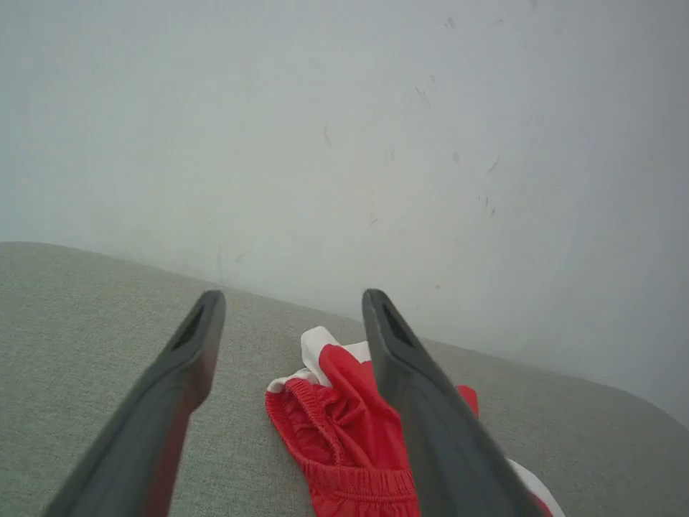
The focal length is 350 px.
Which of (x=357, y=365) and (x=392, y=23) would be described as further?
(x=392, y=23)

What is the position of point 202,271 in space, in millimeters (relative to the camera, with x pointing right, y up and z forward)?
(-261, -24, 622)

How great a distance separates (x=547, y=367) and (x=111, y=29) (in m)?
0.974

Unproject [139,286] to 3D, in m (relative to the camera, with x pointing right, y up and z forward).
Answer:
(-0.249, -0.034, 0.403)

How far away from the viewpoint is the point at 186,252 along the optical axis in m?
0.608

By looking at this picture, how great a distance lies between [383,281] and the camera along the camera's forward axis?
2.138ft

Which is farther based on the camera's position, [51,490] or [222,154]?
[222,154]

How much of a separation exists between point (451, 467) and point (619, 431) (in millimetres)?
559

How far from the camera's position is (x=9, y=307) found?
0.301m

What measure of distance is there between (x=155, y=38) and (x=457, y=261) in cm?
59.6

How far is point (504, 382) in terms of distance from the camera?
483mm

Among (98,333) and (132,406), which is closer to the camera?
(132,406)

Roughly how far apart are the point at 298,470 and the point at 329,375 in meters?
0.079

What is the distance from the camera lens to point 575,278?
2.231 ft

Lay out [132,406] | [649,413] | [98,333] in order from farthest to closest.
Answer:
1. [649,413]
2. [98,333]
3. [132,406]

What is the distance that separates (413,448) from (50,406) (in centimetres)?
28.1

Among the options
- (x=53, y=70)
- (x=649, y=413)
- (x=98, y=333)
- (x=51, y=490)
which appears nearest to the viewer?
(x=51, y=490)

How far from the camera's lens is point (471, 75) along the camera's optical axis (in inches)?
21.46

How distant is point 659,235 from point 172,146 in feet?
2.781

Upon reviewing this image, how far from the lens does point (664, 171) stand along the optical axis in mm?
619

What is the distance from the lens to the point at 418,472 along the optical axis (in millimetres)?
68

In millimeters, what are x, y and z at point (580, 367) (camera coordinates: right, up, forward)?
(486, -226, 757)

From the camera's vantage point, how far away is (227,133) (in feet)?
1.782
